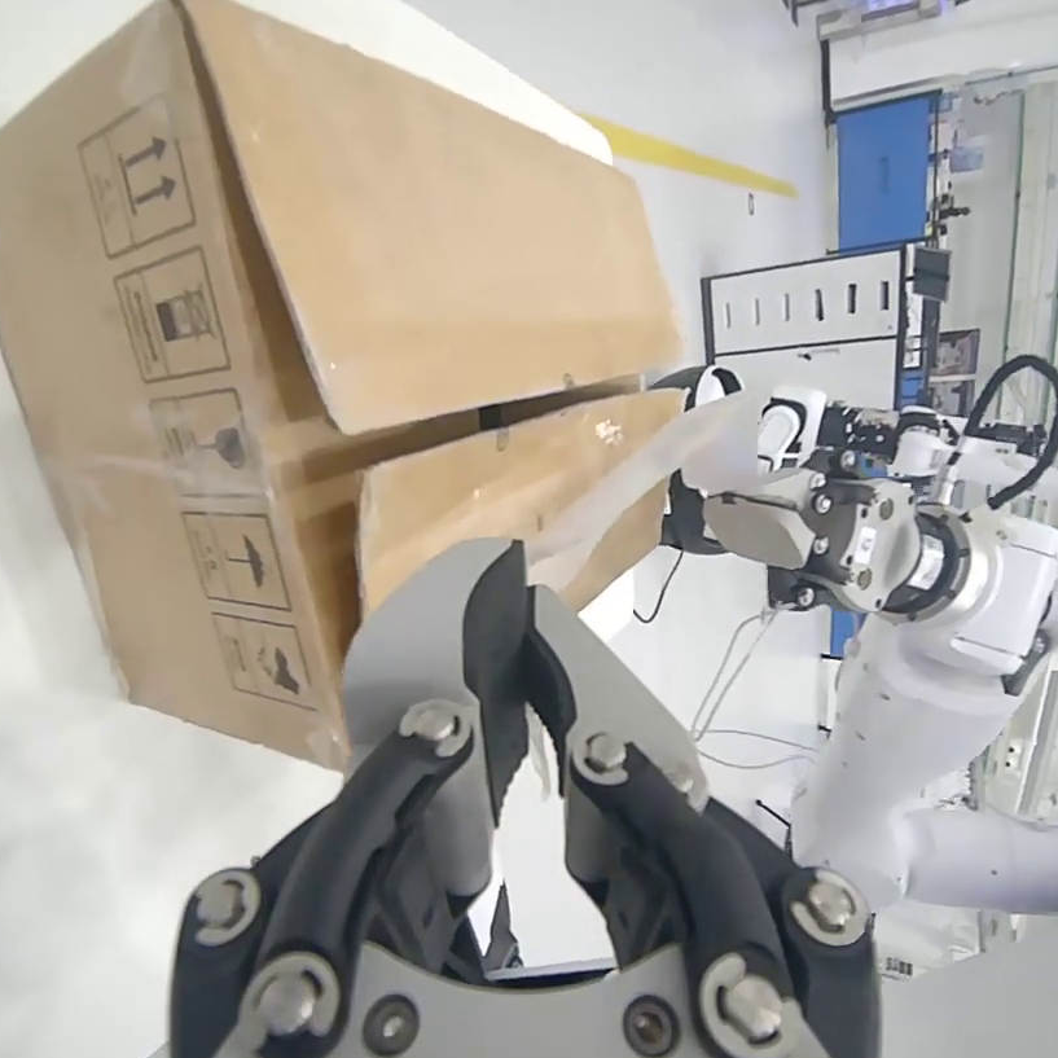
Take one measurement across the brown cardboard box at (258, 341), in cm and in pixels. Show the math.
True span: about 24.8 cm
Opposite edges: (76, 550), (469, 101)
Apparent span = sqrt((469 - 76)^2 + (550 - 101)^2) = 597 px
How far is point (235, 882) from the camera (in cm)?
7.4
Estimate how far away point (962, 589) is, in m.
0.351
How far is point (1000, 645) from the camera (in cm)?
38.0
